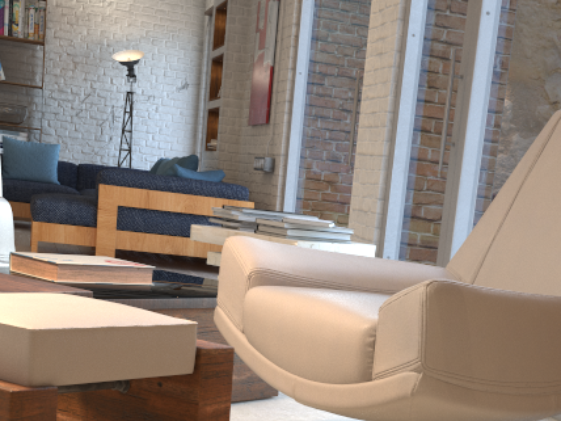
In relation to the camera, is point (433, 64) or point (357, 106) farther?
point (357, 106)

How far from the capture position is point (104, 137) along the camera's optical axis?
507 inches

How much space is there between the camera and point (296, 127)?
857cm

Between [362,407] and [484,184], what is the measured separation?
268cm

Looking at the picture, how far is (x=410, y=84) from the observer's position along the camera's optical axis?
6072mm

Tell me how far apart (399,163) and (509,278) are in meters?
3.02

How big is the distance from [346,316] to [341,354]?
0.28 feet

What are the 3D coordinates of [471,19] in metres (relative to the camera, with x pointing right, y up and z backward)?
(0.83, 0.81, -5.18)

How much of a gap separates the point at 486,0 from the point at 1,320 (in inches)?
139

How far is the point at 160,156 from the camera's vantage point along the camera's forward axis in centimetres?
1300

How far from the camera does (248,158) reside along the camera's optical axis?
9.91m

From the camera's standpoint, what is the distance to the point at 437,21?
5.82m

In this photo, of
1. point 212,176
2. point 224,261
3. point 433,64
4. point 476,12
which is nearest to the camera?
point 224,261

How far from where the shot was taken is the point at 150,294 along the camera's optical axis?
10.7 ft

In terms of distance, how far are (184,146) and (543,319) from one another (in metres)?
10.8

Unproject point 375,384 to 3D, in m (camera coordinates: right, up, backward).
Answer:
(0.20, -0.36, -2.39)

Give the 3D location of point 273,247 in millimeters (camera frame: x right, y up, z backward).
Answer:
(-19, -98, -3133)

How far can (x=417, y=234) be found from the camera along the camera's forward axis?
5760 millimetres

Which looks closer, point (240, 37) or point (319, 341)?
point (319, 341)

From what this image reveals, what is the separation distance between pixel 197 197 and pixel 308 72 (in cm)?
117

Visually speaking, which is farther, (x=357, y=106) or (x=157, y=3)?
(x=157, y=3)

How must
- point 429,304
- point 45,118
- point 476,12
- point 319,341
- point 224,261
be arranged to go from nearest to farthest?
point 429,304 < point 319,341 < point 224,261 < point 476,12 < point 45,118

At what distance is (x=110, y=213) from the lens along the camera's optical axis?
823 cm
